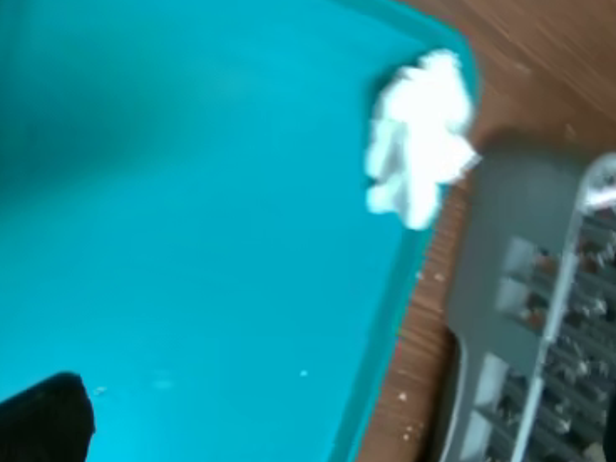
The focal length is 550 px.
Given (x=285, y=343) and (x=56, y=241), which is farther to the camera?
(x=285, y=343)

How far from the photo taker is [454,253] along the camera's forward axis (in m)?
0.453

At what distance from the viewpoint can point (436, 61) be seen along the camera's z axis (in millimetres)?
371

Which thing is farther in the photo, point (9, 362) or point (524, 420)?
point (524, 420)

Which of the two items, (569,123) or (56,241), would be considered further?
(569,123)

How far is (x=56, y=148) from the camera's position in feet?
1.028

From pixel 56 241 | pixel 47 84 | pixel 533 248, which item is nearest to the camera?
pixel 47 84

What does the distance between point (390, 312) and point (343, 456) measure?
129 mm

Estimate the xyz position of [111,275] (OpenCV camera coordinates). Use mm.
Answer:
(-120, 27, 346)

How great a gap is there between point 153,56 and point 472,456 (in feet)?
1.261

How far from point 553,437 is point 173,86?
0.484m

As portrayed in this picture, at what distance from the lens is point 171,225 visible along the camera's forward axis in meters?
0.351

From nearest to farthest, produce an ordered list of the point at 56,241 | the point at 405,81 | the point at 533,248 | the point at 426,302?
the point at 56,241 < the point at 405,81 < the point at 533,248 < the point at 426,302

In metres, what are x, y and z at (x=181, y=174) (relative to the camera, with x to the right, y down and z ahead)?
(-0.078, -0.035, 0.344)

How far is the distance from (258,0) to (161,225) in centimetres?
15.1

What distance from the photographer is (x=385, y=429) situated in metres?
0.481

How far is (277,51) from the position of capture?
0.343 m

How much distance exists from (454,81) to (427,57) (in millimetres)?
26

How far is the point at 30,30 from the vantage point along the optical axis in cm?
29.2

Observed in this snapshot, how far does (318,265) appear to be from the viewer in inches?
15.79

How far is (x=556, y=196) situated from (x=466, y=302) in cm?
12.4

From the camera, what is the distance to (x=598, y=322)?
503 millimetres

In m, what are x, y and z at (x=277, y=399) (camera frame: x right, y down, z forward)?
(-0.023, 0.128, 0.421)
